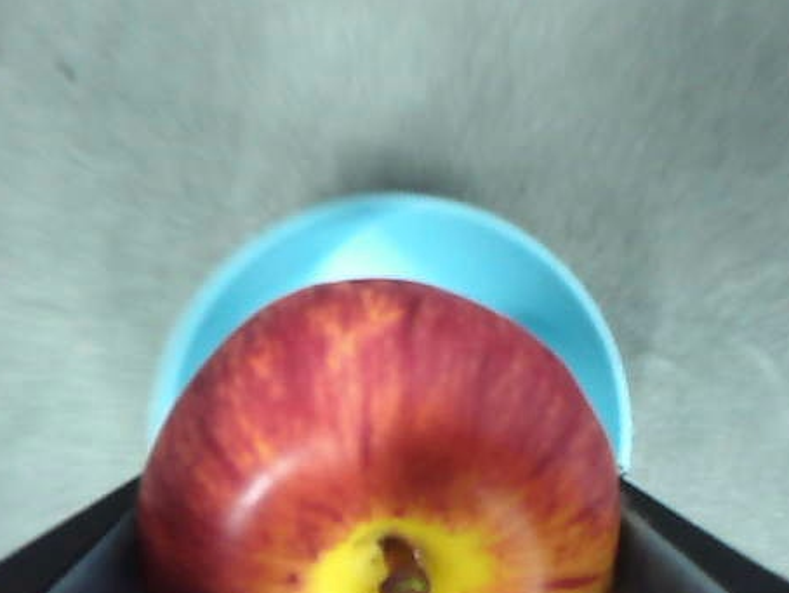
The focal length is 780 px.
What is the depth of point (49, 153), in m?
0.255
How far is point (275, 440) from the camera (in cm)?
9.3
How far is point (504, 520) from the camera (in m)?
0.096
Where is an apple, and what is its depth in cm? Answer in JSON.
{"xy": [379, 484], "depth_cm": 9.3}
